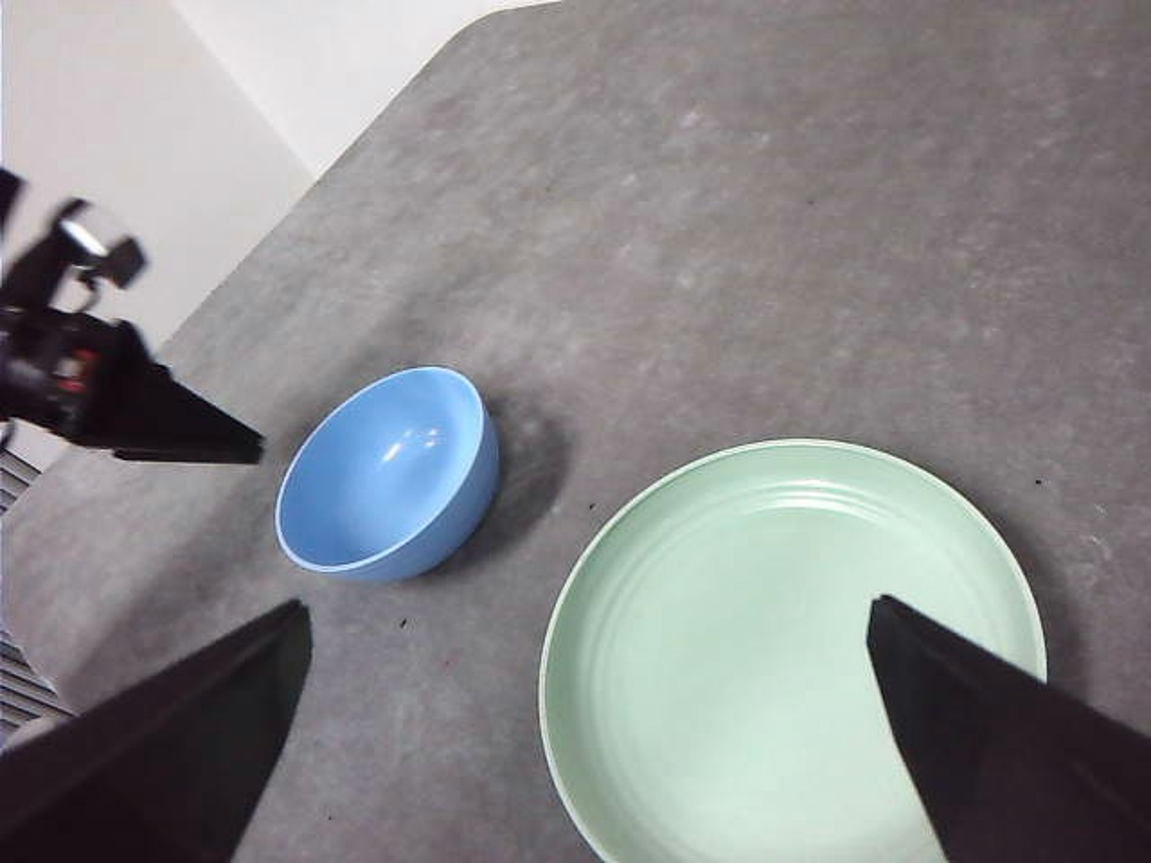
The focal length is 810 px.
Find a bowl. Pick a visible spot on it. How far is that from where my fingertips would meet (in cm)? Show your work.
Where the fingertips would meet: pixel (596, 623), depth ≈ 12.3 cm
Bowl: pixel (389, 470), depth ≈ 50.5 cm
Forward = object depth - fingertip depth = 50.5 - 12.3 = 38.2 cm
Right of the fingertips ≈ -12.6 cm
Down from the fingertips ≈ -0.4 cm
Straight-line distance = √(forward² + right² + down²) = √(38.2² + (-12.6)² + (-0.4)²) = 40.2 cm
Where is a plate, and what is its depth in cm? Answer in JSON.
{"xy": [792, 648], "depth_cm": 34.1}
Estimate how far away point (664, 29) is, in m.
0.722
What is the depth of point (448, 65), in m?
0.889
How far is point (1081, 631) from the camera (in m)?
0.301
